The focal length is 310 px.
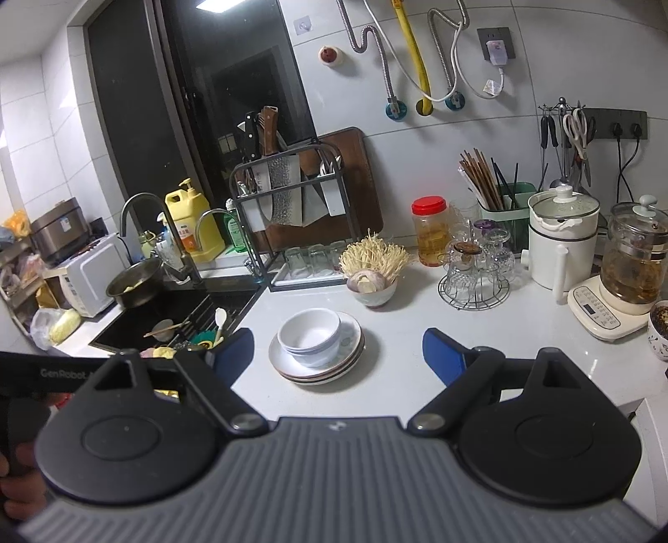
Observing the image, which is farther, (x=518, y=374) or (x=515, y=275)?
(x=515, y=275)

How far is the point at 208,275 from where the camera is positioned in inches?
44.47

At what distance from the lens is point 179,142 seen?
41.16 inches

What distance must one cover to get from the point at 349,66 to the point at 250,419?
83.2cm

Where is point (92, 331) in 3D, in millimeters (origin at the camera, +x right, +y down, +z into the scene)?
(-984, 307, 914)

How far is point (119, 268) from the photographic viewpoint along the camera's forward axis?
3.706ft

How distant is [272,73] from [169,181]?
2.203 feet

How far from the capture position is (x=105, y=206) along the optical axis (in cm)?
117.5

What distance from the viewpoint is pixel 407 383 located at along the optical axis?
482 millimetres

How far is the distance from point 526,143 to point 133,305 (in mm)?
1449

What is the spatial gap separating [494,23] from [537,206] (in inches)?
19.11

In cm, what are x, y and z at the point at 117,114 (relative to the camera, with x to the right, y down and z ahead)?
(-103.1, -66.3, 105.2)

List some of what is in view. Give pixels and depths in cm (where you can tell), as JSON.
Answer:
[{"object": "white microwave oven", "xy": [89, 277], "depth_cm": 96.9}, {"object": "dark-framed window", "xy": [188, 104]}, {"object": "grey wall socket strip", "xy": [618, 123]}, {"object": "rectangular ceiling light", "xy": [215, 5], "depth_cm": 76.0}]

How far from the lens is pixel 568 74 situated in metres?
0.531

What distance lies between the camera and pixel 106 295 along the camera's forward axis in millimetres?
1039

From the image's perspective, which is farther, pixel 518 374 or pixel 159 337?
pixel 159 337

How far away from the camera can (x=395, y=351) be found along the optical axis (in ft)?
1.837

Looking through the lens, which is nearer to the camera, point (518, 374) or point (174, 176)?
point (518, 374)
